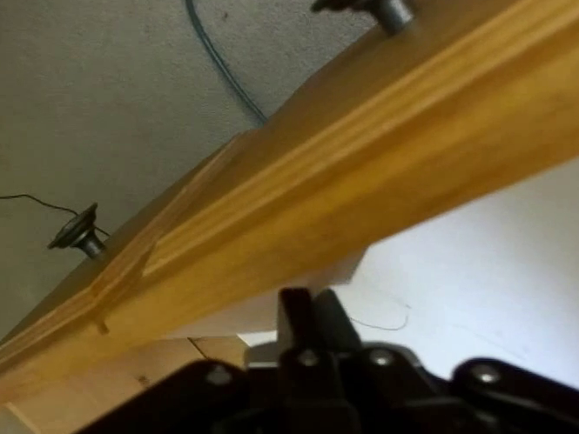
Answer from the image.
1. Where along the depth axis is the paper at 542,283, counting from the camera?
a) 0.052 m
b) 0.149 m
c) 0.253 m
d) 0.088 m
c
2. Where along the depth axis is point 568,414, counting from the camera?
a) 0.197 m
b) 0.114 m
b
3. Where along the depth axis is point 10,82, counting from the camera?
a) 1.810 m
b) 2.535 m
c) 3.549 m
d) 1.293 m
d
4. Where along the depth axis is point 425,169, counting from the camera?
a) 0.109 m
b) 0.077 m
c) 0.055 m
a
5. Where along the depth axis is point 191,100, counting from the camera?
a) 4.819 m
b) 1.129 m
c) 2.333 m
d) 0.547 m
b
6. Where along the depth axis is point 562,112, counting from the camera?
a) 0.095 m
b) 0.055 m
a
